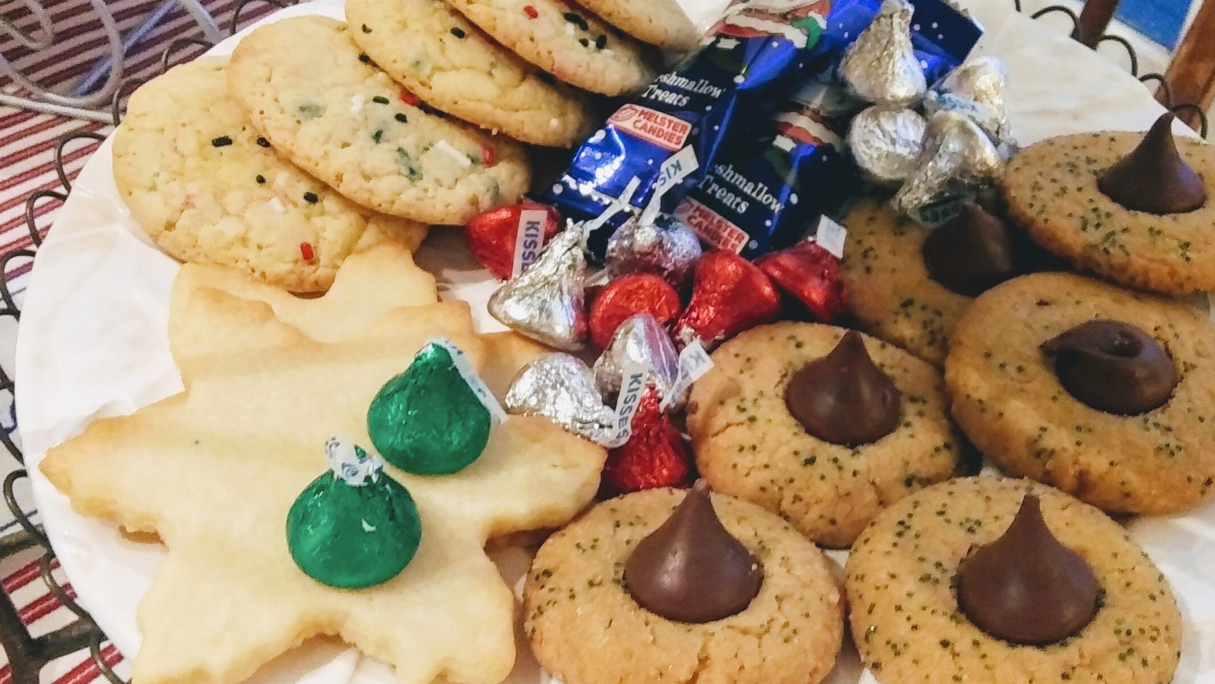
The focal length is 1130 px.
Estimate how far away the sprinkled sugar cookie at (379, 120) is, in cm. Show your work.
Opposite edges: (254, 29), (508, 204)
Actual size ~ 6.8 cm
Size in the image = sqrt((508 - 254)**2 + (204 - 29)**2) = 308 px
Distance from the camera = focal length * actual size / size in the image = 1130 * 6.8 / 308 = 24.9 cm
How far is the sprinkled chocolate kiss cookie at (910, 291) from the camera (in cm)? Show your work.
Opposite edges: (844, 241), (972, 302)
Actual size ~ 3.1 cm
Size in the image = sqrt((972 - 844)**2 + (302 - 241)**2) = 142 px
Distance from the camera = focal length * actual size / size in the image = 1130 * 3.1 / 142 = 24.7 cm
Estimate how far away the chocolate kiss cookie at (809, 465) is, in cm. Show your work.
Opposite edges: (691, 440), (958, 440)
Actual size ~ 5.0 cm
Size in the image = 958 - 691 = 267 px
Distance from the camera = focal length * actual size / size in the image = 1130 * 5.0 / 267 = 21.2 cm
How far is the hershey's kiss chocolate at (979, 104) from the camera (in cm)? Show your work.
Opposite edges: (1001, 59), (1001, 156)
Actual size ~ 2.4 cm
Size in the image = 156 - 59 = 97 px
Distance from the camera = focal length * actual size / size in the image = 1130 * 2.4 / 97 = 28.0 cm
